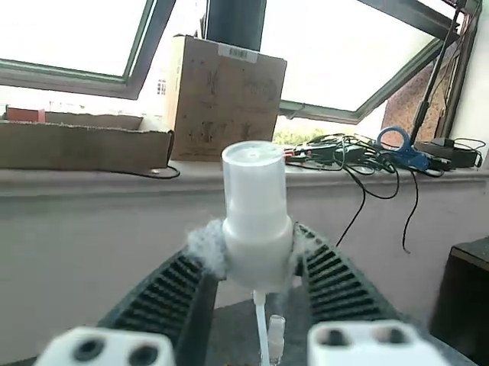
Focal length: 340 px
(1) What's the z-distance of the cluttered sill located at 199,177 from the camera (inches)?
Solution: Measured from the camera, the cluttered sill located at 199,177 is 21.1 in away.
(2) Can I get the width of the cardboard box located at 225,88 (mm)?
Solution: The span of the cardboard box located at 225,88 from edge to edge is 215 mm.
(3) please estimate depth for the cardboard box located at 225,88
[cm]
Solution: From the lens, the cardboard box located at 225,88 is about 61.5 cm away.
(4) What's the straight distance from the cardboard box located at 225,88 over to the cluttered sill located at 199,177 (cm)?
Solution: The estimated distance from the cluttered sill located at 199,177 to the cardboard box located at 225,88 is 18.3 cm.
